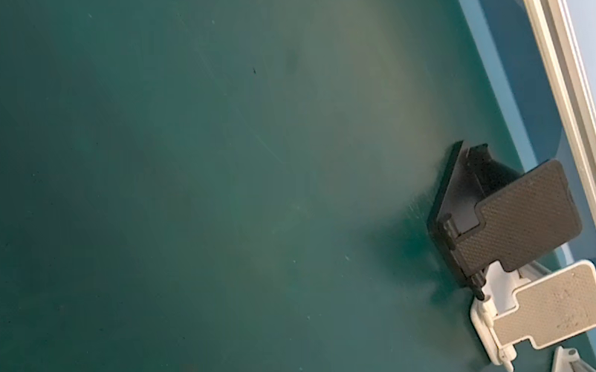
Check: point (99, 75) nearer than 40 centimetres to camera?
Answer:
Yes
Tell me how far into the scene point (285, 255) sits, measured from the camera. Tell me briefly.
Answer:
Along the camera's viewing axis, point (285, 255) is 26 centimetres out.
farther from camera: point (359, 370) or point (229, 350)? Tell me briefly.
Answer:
Of point (359, 370) and point (229, 350), the one sitting further away is point (359, 370).
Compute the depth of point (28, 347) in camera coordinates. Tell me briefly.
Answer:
Relative to the camera, point (28, 347) sits at a depth of 17 centimetres.
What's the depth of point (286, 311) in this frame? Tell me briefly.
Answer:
Measured from the camera, point (286, 311) is 25 centimetres away.
